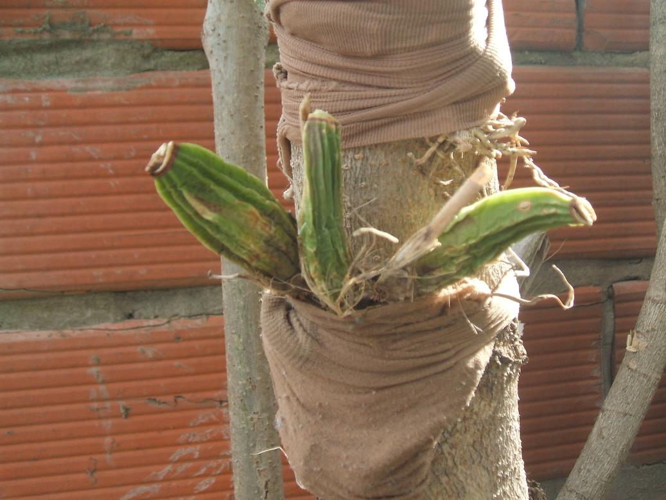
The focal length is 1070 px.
I'd like the distance from the camera to the red clay brick near 559,382. No need to be exact. 97 centimeters
The point at 24,29 or the point at 397,217: which one is nearer the camera? the point at 397,217
Guess how far the point at 555,59 is from the lens. No need to be exact. 94 centimeters
Find the distance between the red clay brick near 559,382 and the point at 24,29. No need to be exact. 55 centimeters
Checking: how far is the point at 176,0 from my camera right now? No need to be exact. 85 centimeters
